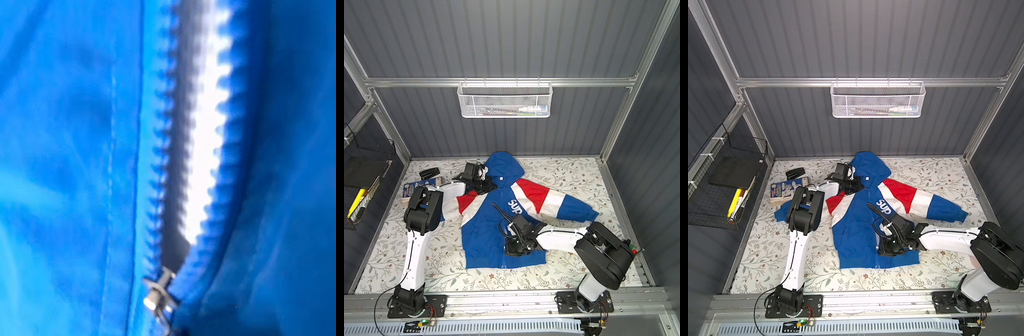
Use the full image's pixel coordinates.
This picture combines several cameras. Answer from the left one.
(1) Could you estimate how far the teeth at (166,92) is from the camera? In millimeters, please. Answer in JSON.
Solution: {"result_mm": 65}
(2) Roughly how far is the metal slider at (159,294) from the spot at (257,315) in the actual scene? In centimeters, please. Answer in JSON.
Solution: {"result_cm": 2.2}
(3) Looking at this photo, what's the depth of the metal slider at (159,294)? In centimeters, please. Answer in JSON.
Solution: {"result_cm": 8.3}
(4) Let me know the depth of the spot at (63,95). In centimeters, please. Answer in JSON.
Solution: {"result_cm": 7.4}
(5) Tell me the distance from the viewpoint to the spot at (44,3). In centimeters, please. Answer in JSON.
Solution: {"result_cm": 6.6}
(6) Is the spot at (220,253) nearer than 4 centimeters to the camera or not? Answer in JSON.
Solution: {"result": false}
